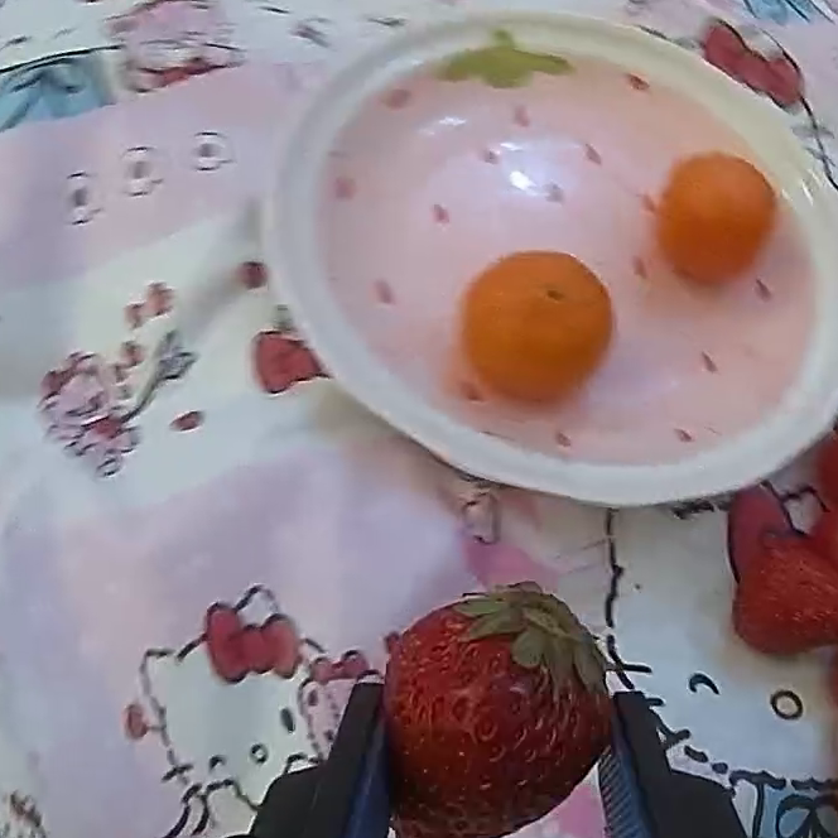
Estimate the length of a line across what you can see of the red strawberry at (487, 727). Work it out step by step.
Real size ≈ 3.4 cm
Edges: (427, 615), (537, 820)
Size in pixels = √((537 - 427)² + (820 - 615)²) = 233 px
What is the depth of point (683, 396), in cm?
24.0
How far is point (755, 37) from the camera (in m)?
0.271
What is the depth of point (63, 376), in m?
0.207
